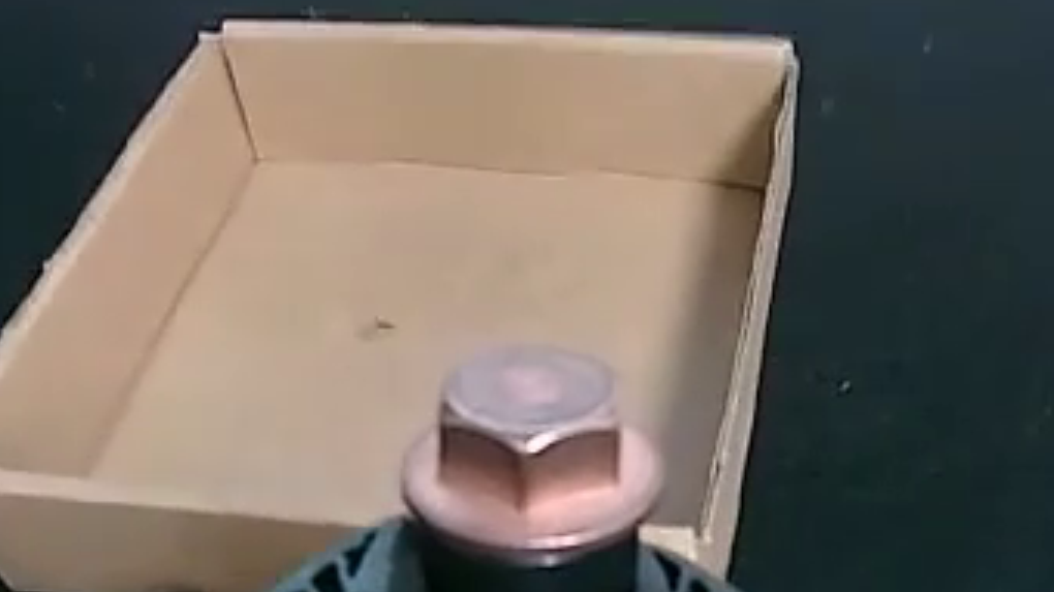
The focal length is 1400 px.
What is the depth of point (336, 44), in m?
0.359
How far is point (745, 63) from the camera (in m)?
0.337
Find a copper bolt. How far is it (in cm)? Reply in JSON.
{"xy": [528, 463], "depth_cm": 11.2}
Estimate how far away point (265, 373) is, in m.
0.336
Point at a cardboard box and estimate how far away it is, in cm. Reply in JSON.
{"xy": [342, 206], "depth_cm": 37.3}
